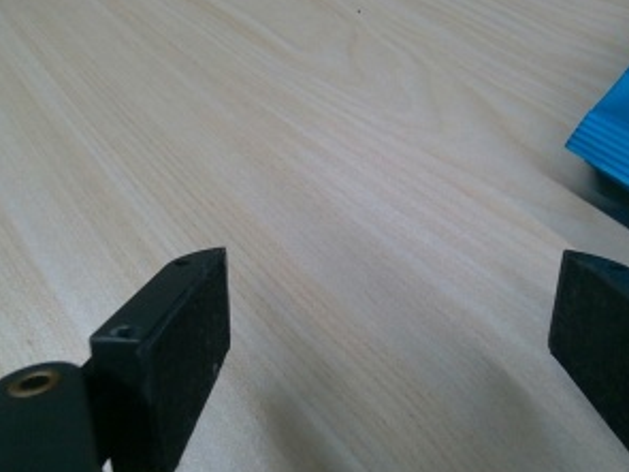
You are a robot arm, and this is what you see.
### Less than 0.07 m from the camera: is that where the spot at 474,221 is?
no

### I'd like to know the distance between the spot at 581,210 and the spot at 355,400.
approx. 0.088 m

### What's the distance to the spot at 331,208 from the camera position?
approx. 0.145 m

